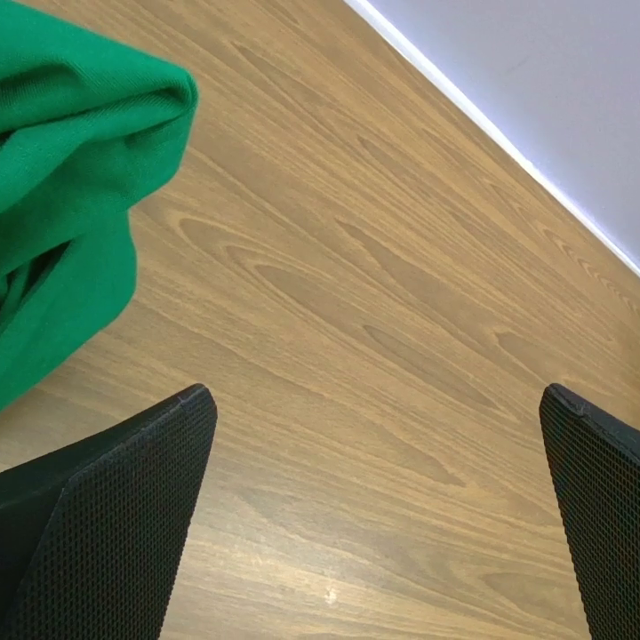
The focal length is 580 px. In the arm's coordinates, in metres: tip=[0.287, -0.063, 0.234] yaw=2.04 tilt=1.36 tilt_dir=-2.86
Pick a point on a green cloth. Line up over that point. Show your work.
Green cloth: at (10, 123)
Going straight down, the gripper lands at: (116, 494)
Offset right in the image ≈ -0.091 m
Offset up in the image ≈ 0.074 m
Image right, in the arm's axes = (cos(yaw), sin(yaw)) = (cos(2.04), sin(2.04)) = (-0.452, 0.892)
Image up, in the arm's axes = (-sin(yaw), cos(yaw)) = (-0.892, -0.452)
Move = offset right × image right + offset up × image up = -0.091 × (-0.452, 0.892) + 0.074 × (-0.892, -0.452) = (-0.025, -0.115) m
Goal = tip + move = (0.287, -0.063) + (-0.025, -0.115) = (0.262, -0.178) m
Length of the move = √((-0.025)² + (-0.115)²) = 0.118 m
Already lined up (within 0.02 m)? 0.118 ≥ 0.02, so no
